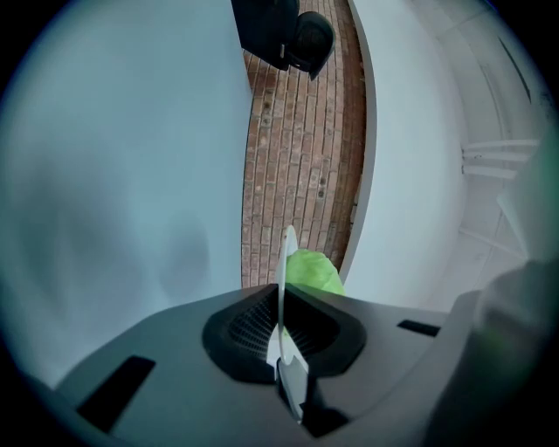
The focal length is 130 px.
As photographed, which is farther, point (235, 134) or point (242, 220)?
point (242, 220)

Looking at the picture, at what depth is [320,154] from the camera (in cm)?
65.8

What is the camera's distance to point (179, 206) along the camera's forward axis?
0.199 m

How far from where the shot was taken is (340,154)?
2.171ft

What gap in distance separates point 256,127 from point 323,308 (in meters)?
0.771

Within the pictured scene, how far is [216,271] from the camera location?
1.285 feet

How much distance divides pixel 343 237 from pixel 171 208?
0.863m

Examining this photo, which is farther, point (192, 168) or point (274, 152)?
point (274, 152)

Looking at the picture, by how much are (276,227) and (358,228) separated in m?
0.468

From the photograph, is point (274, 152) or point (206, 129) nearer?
point (206, 129)

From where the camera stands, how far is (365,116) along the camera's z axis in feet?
1.953

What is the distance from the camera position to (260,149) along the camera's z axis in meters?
0.632

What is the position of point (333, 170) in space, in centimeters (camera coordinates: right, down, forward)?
(30.4, -28.5, 68.4)

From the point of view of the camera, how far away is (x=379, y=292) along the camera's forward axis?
0.802 m

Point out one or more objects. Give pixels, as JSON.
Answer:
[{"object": "cabbage", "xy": [314, 271]}, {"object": "plate", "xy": [287, 249]}]

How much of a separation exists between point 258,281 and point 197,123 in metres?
0.883

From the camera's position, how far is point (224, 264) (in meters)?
0.468

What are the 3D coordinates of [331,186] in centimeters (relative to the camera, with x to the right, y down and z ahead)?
(29.7, -19.8, 70.7)
